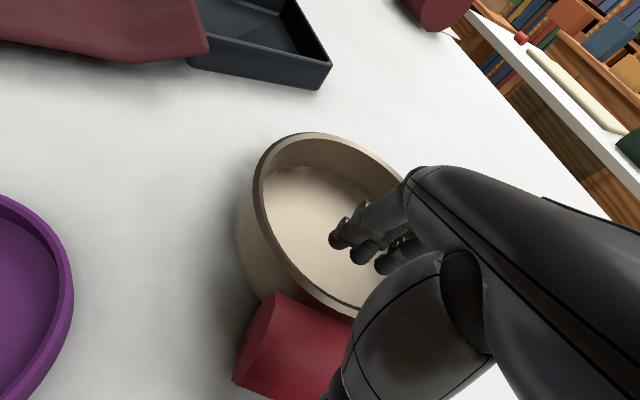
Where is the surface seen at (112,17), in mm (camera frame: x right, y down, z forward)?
(-186, -163, 286)

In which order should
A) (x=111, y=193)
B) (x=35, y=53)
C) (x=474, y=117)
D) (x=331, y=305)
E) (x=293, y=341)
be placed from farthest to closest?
(x=474, y=117) > (x=35, y=53) > (x=111, y=193) > (x=331, y=305) > (x=293, y=341)

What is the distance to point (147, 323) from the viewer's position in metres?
0.19

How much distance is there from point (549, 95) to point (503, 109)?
78.9cm

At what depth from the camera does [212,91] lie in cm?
34.3

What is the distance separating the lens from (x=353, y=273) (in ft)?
0.93

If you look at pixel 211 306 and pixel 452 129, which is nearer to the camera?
pixel 211 306

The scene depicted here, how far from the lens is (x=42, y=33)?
238 mm

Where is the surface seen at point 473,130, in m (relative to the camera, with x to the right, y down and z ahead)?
(0.318, -0.144, 0.662)

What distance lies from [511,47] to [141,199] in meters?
1.93

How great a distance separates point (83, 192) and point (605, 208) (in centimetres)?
303.3

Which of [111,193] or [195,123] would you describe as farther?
[195,123]

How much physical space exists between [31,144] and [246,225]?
15.8cm

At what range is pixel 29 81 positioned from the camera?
0.25 meters

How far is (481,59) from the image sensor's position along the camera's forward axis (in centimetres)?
316.3

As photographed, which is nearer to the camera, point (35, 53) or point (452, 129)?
point (35, 53)

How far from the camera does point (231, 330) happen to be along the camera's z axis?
0.705ft

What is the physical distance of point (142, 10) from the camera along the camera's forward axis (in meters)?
0.30

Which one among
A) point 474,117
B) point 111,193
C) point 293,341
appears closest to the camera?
point 293,341

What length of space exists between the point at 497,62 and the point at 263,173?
13.733ft

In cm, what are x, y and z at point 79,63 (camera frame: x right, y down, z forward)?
(-21.1, -12.0, 28.0)

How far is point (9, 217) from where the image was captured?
18.3 centimetres

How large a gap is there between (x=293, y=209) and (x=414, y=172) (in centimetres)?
16.4
